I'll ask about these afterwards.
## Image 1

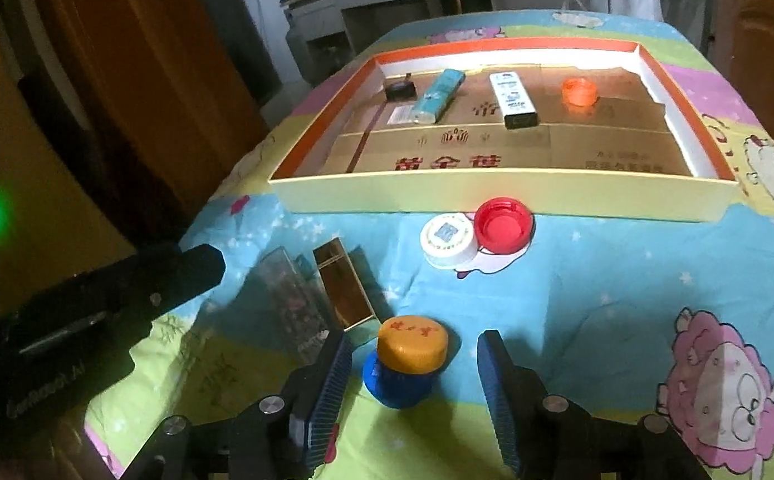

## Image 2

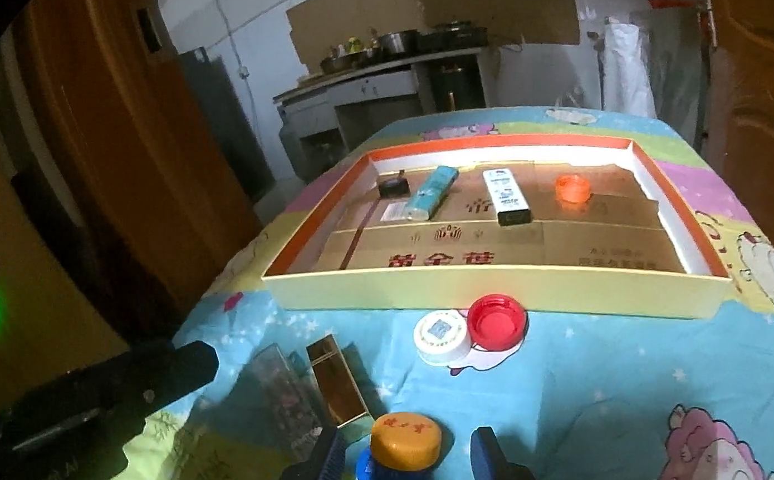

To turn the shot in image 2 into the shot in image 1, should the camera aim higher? No
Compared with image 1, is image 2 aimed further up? Yes
